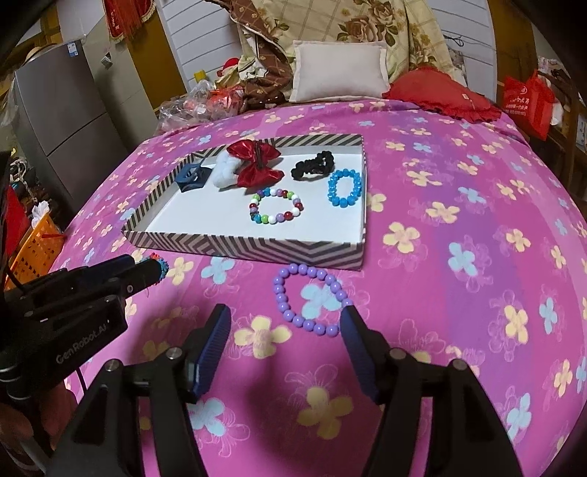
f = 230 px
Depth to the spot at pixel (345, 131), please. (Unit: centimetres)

39.9 cm

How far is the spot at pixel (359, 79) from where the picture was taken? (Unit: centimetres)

63.5 cm

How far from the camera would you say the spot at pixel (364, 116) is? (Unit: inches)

17.4 in

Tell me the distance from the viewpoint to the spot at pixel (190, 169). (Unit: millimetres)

380 mm

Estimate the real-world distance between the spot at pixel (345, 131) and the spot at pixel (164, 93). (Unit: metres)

1.346 m

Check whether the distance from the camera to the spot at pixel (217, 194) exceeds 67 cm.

nope

